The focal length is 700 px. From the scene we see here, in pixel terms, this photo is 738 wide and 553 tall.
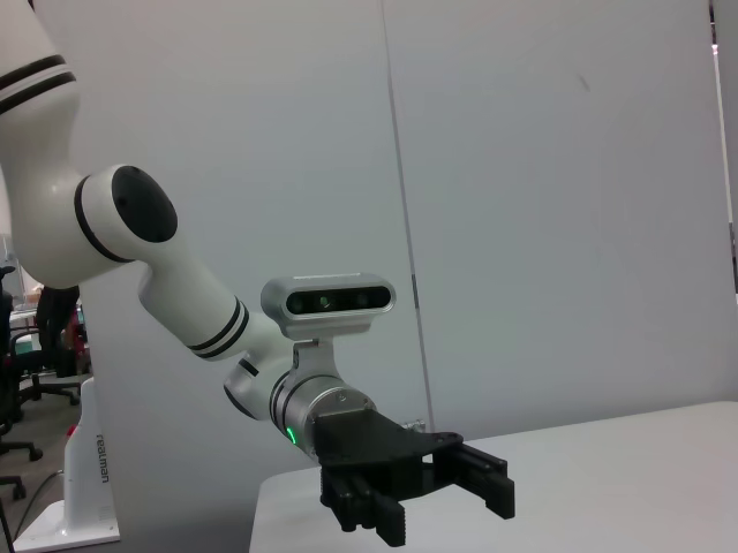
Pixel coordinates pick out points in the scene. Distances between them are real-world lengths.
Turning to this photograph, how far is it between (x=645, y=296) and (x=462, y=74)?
1.208ft

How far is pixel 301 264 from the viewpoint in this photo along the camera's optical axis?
0.854m

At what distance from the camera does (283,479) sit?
0.849m

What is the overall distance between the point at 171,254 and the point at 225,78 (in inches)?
15.90

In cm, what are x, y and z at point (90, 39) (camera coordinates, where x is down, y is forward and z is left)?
(-27.2, 80.3, 32.6)

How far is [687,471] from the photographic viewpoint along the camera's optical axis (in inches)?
29.12

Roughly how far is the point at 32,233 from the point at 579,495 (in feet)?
1.839

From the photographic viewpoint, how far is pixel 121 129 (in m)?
0.816

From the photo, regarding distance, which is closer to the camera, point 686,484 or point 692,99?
point 686,484

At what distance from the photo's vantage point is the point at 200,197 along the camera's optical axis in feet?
2.734

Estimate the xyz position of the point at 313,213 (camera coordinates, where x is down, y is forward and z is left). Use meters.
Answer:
(-0.079, 0.849, 0.078)

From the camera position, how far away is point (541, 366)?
90.2 centimetres

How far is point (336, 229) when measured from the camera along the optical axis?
0.854m

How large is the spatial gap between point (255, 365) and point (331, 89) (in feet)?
1.348

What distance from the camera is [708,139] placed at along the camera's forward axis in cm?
89.4

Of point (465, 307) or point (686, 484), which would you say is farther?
point (465, 307)

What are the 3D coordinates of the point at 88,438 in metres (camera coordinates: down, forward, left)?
(0.196, 0.862, 0.353)

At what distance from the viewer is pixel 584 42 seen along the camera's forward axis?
0.862 metres

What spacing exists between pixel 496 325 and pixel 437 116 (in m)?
0.272

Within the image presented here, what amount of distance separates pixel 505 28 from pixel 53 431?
2.765m
